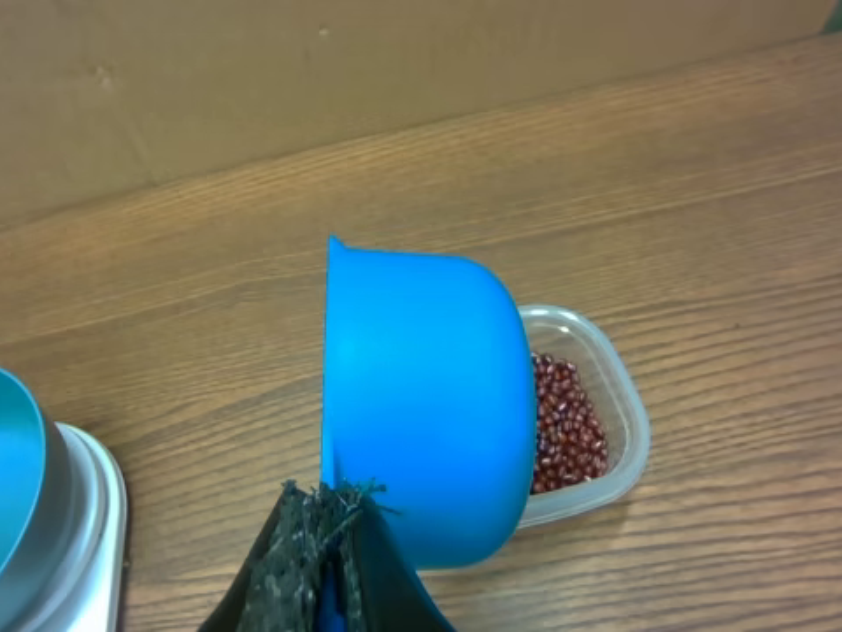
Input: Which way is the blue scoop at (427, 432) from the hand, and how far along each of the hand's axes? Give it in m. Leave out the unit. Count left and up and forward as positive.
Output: (-0.015, +0.010, +0.012)
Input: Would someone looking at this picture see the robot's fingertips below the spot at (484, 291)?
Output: yes
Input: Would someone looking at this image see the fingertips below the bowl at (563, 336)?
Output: yes
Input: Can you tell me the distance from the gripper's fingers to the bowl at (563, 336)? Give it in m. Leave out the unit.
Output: 0.269
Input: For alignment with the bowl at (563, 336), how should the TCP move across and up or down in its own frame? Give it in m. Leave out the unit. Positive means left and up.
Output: (-0.127, -0.078)
